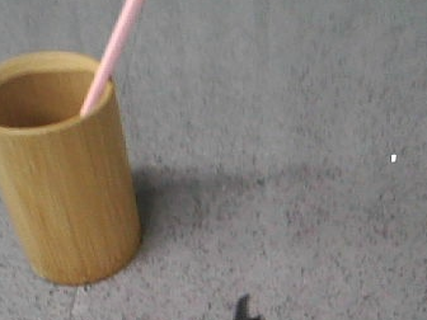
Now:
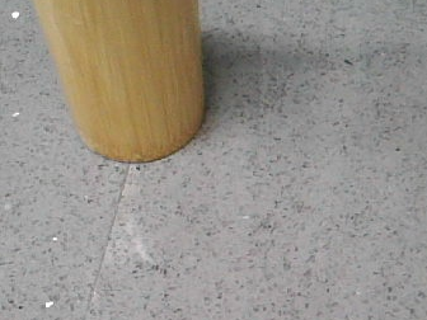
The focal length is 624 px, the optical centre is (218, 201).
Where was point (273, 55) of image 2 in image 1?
[197, 182]
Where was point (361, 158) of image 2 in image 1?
[278, 259]
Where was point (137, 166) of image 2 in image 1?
[84, 288]
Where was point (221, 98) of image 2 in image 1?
[155, 222]
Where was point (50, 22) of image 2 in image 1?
[1, 170]
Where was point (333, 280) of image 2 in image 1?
out of view
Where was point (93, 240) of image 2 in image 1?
out of view
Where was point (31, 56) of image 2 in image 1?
out of view
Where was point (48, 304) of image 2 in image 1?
out of view
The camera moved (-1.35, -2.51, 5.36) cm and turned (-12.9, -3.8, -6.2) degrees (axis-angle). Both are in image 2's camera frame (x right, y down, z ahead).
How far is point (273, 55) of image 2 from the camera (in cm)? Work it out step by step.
Same point in image 1: (197, 182)
Lens distortion: small
With the camera's turn undone = (197, 182) rotated by (12.9, 3.8, 6.2) degrees = (249, 38)
Disparity in x = 249 - 273 = -24 px
Pixels from centre = 249 - 218 = 31 px
Depth = (focal length * move right - pixels from centre * move ahead) / disparity = (624 * (-1.35) - 31 * 5.36) / (-24) = (-842.4 - 166.16) / (-24) = -1008.56 / (-24) = 42.0 cm
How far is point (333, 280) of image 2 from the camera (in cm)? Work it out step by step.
Same point in image 1: out of view, so can't triangulate
Depth by eye: about 32.2 cm
